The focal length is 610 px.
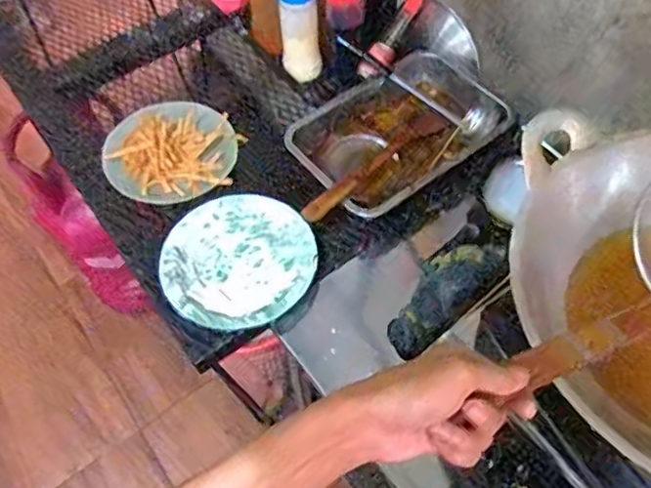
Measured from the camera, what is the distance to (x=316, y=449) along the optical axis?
0.377 m

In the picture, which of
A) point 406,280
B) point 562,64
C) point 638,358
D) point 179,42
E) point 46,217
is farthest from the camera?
point 46,217

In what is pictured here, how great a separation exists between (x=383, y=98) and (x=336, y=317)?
1.214 ft

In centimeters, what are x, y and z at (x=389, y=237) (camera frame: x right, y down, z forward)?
(9.6, -1.0, 91.2)

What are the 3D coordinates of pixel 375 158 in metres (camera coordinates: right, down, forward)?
(0.076, -0.129, 0.912)

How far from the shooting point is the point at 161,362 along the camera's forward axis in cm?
166.0

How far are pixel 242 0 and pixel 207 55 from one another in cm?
12.4

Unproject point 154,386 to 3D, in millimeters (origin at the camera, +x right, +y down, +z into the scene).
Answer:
(-464, 389, 1649)

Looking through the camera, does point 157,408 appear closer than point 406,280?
No

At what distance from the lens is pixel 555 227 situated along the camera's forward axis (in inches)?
22.64

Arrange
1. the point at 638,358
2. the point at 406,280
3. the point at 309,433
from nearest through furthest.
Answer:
the point at 309,433 → the point at 638,358 → the point at 406,280

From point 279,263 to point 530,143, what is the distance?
401 millimetres

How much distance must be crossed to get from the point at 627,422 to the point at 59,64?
3.780ft

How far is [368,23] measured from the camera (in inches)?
41.20

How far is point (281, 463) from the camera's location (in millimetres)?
375

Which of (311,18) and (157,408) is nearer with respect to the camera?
(311,18)

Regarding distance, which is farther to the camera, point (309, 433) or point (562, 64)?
point (562, 64)

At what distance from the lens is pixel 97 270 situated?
5.030 ft

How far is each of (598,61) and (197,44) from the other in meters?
0.717

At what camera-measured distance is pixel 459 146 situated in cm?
92.7

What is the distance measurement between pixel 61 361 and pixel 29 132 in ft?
2.201

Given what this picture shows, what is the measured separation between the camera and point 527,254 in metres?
0.568

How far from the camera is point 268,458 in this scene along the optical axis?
0.376 meters
